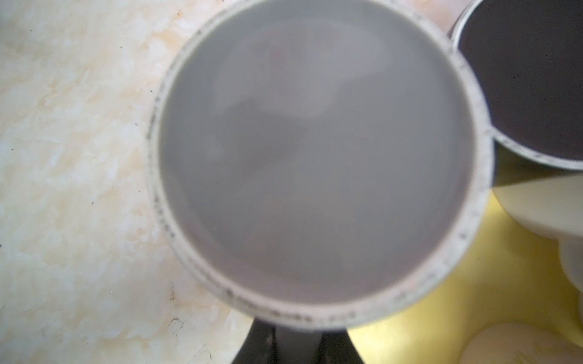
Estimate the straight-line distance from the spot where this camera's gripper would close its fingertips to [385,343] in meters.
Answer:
0.109

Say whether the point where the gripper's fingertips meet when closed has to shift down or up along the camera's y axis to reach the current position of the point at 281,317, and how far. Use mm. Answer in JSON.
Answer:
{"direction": "up", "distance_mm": 26}

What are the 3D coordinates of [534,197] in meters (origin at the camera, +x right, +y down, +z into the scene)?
(0.150, 0.014, 0.128)

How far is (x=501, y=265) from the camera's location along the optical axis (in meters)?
0.147

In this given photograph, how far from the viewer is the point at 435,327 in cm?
14.7

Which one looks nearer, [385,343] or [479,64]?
[479,64]

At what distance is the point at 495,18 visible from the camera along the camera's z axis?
85 mm

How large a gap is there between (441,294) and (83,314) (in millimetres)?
314

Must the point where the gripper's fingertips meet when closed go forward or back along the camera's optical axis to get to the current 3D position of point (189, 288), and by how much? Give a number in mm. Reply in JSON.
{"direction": "forward", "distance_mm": 88}

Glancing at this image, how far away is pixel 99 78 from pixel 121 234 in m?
0.183

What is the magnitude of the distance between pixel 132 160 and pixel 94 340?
0.160 meters

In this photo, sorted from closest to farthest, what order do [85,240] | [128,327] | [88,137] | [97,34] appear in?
[128,327]
[85,240]
[88,137]
[97,34]

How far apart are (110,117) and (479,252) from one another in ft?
1.231

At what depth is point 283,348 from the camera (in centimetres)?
5.9

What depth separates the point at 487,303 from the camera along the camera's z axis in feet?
0.474

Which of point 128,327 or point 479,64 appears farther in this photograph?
point 128,327

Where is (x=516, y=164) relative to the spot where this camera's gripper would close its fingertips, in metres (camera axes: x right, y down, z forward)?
(0.086, -0.054, -0.016)

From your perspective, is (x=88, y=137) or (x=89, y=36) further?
(x=89, y=36)

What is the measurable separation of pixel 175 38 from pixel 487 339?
0.383 metres

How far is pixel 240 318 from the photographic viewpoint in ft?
0.561

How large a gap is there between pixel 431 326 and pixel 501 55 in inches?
6.40

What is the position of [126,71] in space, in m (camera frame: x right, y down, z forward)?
(-0.202, -0.114, 0.243)

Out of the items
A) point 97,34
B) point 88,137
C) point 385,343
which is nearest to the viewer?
point 385,343

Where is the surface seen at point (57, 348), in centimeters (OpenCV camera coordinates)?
(-22.2, 15.4, 19.1)

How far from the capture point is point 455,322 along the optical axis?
0.145m

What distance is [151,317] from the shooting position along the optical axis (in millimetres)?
182

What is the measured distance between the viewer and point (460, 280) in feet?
0.491
